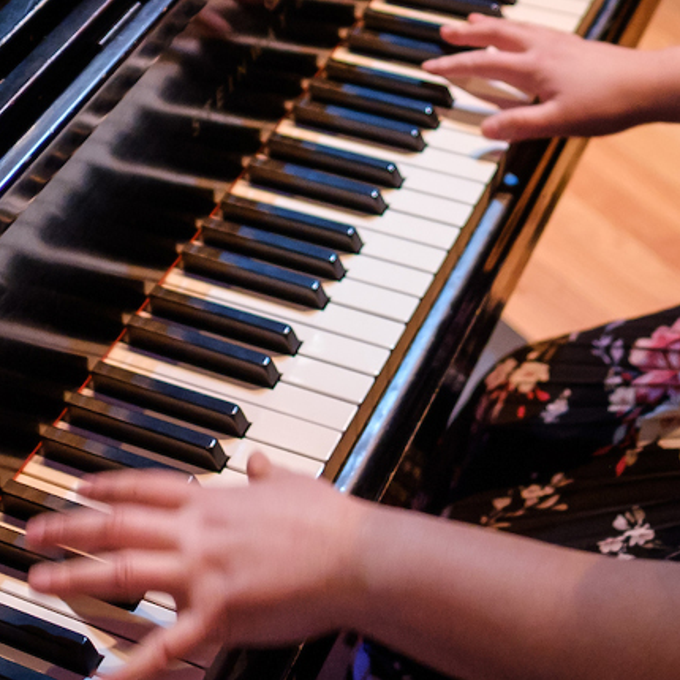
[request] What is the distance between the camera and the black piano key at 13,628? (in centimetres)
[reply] Approximately 68.9 centimetres.
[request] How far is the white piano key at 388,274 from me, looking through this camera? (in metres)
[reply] Approximately 0.818 metres.
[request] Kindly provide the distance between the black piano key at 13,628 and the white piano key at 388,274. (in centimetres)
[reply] Approximately 27.2 centimetres.
